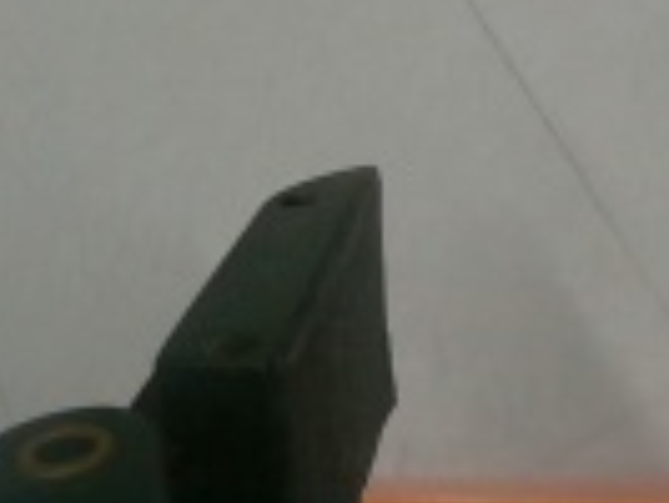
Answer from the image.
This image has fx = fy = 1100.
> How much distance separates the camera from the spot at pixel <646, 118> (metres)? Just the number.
0.176
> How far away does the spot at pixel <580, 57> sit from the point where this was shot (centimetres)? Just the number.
18.2
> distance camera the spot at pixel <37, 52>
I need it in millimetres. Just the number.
196
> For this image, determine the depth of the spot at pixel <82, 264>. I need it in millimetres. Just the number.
179
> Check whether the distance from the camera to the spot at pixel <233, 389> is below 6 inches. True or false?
True.
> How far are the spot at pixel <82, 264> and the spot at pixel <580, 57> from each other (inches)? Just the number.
3.4
